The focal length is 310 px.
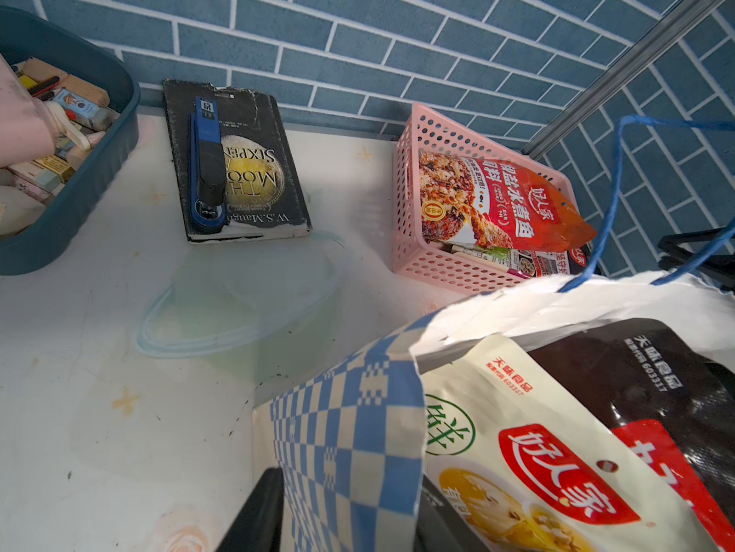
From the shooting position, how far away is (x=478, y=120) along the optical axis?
25.67 inches

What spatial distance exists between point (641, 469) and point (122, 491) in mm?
352

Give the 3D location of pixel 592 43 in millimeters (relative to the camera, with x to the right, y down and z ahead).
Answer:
(368, -359, 580)

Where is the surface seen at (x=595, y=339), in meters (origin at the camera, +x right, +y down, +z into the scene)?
(0.134, 0.036, 0.197)

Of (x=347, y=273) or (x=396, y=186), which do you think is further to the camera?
(x=396, y=186)

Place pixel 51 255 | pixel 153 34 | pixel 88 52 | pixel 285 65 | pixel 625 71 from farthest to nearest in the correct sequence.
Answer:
pixel 625 71
pixel 285 65
pixel 153 34
pixel 88 52
pixel 51 255

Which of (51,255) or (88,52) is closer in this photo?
(51,255)

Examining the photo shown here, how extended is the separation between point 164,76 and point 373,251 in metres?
0.336

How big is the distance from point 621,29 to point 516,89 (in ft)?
0.525

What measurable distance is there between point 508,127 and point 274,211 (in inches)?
22.25

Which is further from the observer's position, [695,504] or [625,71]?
[625,71]

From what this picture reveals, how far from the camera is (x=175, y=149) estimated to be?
1.149 feet

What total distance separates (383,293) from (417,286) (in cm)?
6.2

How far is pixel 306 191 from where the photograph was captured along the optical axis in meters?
0.440

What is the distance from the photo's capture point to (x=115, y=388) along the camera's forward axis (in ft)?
0.827

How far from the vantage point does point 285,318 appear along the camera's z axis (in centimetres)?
35.0

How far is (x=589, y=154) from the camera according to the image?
0.720 metres

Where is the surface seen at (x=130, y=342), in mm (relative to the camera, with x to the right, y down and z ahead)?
(-228, 60, 271)

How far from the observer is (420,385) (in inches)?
2.85

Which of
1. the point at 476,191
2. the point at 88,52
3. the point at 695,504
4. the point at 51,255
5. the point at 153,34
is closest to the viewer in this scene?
the point at 695,504

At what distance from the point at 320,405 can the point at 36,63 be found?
0.457 metres

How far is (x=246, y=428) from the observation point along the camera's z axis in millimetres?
288

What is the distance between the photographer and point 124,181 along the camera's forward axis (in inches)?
12.88
